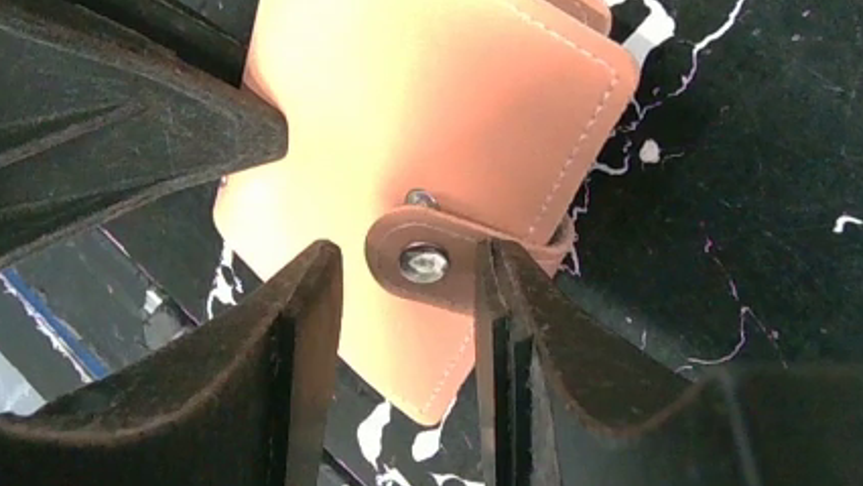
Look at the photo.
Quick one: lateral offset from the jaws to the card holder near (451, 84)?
right: 1 cm
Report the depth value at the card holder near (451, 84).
15 cm
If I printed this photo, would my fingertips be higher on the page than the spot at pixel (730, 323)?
yes
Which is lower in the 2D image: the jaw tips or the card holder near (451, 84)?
the jaw tips
